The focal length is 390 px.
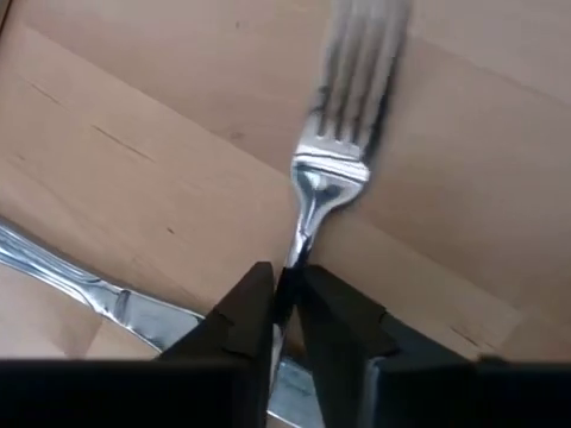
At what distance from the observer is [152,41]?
0.107 m

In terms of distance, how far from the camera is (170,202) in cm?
10.6

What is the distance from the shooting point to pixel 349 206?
0.302 feet

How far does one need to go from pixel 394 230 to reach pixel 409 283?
13 millimetres

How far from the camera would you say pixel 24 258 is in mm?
118

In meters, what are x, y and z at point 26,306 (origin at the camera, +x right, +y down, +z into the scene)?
(-0.085, 0.031, 0.119)

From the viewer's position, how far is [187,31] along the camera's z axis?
10.5 cm

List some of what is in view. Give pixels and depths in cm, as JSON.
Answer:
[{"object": "knife", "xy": [30, 255], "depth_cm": 11.7}, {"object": "fork", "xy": [350, 71], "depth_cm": 9.1}]

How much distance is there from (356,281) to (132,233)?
64 mm

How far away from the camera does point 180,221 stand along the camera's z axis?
0.344 ft

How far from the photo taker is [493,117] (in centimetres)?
8.6

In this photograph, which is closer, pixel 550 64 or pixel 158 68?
pixel 550 64

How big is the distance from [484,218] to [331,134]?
3.8 cm

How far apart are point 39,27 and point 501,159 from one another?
0.137 metres

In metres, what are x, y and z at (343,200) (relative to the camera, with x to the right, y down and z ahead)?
(0.013, -0.003, 0.092)

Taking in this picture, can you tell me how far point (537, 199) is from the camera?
85 mm

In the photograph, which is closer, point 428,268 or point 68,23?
point 428,268
